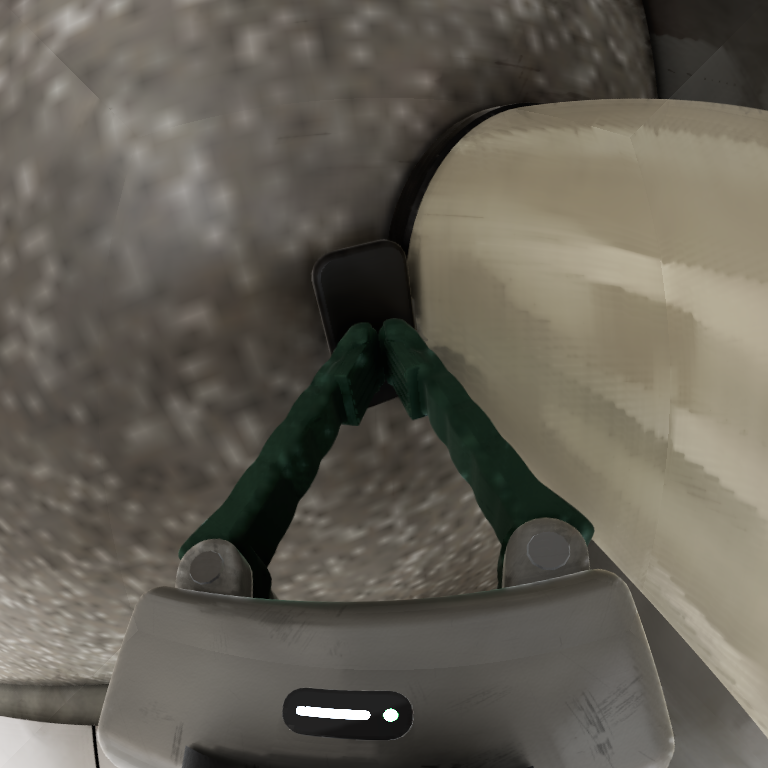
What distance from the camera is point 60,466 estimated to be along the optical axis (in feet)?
0.62

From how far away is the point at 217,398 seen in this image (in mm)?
221

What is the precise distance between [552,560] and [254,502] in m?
0.08

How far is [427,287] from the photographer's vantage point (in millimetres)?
183

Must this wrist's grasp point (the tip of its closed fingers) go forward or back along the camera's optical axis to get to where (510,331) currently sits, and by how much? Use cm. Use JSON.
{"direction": "back", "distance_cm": 4.6}

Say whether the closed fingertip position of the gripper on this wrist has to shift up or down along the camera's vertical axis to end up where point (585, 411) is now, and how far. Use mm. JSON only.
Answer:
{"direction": "down", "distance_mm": 25}

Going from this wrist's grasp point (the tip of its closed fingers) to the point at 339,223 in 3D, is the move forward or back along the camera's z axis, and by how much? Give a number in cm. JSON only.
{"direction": "forward", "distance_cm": 2.3}

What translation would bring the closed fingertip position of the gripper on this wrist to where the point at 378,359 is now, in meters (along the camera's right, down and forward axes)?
(-0.002, 0.005, -0.010)

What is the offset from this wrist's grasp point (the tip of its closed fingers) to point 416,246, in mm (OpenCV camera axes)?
(18, -58, 11)

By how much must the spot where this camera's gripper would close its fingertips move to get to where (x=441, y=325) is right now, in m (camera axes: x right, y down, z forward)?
(0.030, -0.013, 0.003)

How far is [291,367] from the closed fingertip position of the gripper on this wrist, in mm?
82

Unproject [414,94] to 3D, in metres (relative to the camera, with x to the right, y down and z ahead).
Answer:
(0.019, -0.176, 0.172)

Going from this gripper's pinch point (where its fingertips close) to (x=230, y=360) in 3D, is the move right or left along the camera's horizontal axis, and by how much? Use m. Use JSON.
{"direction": "left", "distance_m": 0.095}

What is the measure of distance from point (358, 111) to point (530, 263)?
141 mm

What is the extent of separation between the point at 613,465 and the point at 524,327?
0.186 ft

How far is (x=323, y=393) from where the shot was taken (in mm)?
132

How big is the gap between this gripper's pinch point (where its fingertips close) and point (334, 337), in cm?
2.7

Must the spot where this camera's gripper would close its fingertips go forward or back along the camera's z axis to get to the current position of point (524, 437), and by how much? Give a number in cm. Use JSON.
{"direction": "back", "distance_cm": 3.2}

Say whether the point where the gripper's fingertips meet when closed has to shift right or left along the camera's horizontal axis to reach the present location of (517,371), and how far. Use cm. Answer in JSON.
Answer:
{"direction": "right", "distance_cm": 5.1}

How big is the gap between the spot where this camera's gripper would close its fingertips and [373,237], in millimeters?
81
